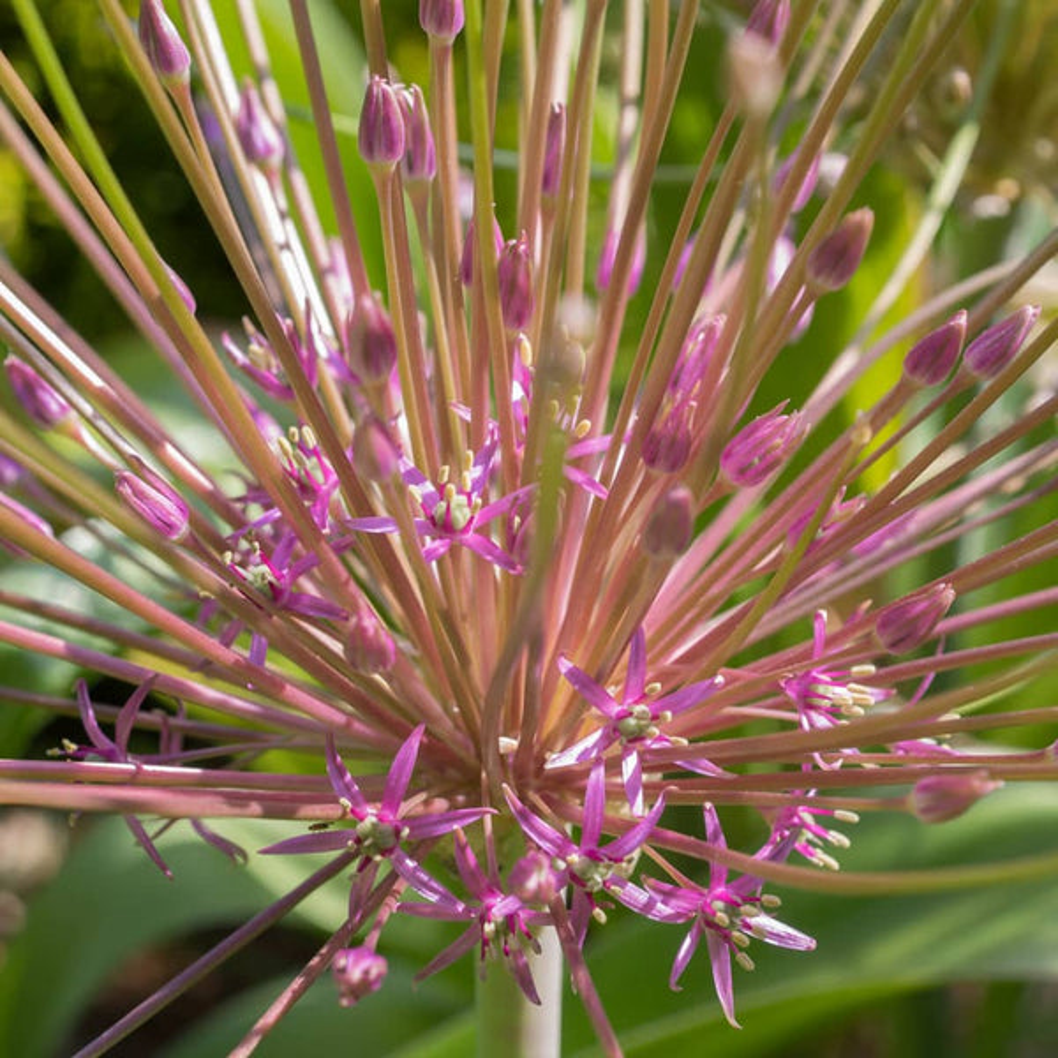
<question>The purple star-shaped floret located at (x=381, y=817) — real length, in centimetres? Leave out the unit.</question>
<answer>2.2</answer>
